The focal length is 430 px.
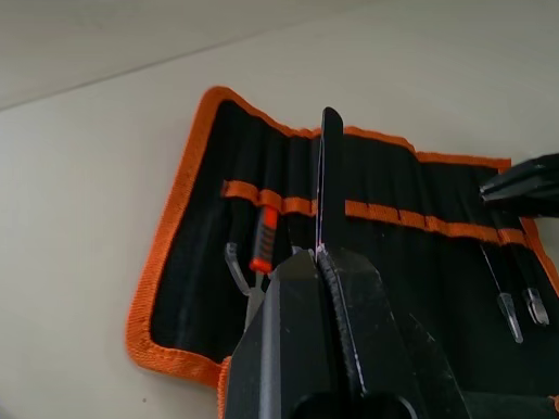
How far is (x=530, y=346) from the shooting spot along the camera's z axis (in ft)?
0.646

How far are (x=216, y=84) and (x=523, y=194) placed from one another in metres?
0.196

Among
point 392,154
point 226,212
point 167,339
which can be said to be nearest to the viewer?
point 167,339

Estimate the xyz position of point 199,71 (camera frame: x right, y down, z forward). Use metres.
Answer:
(-0.054, -0.092, 0.286)

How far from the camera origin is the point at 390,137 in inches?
10.94

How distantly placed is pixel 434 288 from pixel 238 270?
0.097m

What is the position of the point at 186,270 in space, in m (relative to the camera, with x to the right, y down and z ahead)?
(-0.040, 0.026, 0.181)

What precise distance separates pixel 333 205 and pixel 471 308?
136 mm

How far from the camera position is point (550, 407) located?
62 millimetres

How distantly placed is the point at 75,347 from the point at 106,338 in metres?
0.011

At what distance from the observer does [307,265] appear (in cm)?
8.3

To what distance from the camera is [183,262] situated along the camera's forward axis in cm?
18.3

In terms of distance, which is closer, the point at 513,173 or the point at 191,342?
the point at 191,342

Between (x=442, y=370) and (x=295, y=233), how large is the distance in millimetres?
151

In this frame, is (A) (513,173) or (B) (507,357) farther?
(A) (513,173)

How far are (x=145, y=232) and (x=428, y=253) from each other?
14.1 centimetres

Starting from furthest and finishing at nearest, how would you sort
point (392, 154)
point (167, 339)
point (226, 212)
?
point (392, 154), point (226, 212), point (167, 339)

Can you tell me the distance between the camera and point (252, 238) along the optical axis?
0.671 ft

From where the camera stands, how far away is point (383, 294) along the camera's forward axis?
7.0 cm

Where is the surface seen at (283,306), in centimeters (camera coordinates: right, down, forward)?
(0.1, 1.6, 6.8)

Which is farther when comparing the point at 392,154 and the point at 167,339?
the point at 392,154

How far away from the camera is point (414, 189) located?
0.821 feet

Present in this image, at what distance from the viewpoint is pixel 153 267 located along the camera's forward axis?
179 millimetres
